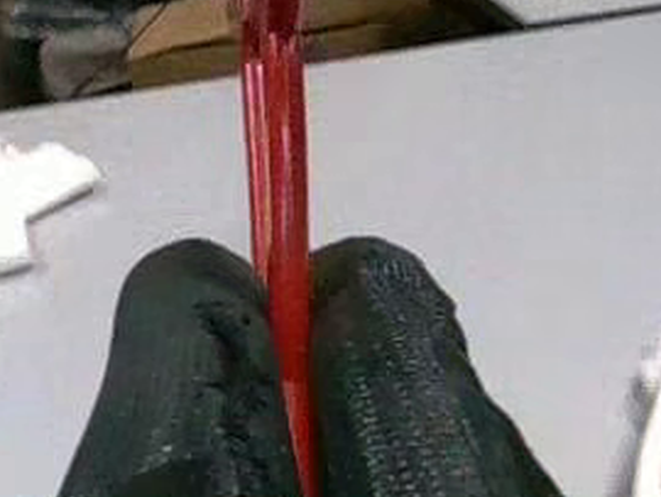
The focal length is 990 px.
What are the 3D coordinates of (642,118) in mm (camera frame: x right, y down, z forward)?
(155, -66, 525)

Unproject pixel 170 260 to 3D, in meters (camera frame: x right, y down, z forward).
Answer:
(-0.014, 0.001, 0.085)

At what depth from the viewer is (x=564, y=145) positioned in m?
0.508

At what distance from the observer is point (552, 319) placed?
1.220 ft

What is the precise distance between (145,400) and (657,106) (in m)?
0.512

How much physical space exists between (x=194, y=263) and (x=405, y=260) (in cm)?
1.8

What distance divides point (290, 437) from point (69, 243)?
0.423m

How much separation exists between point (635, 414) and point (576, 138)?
22.0 centimetres

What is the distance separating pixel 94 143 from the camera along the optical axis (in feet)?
1.934

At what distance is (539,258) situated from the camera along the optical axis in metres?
0.413

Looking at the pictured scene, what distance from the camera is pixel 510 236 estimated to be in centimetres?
43.0

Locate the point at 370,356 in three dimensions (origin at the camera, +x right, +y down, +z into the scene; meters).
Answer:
(0.003, 0.008, 0.073)

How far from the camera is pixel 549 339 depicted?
1.185ft

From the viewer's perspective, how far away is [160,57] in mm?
1299

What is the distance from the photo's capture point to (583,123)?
1.731 feet

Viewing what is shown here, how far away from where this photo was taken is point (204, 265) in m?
0.084
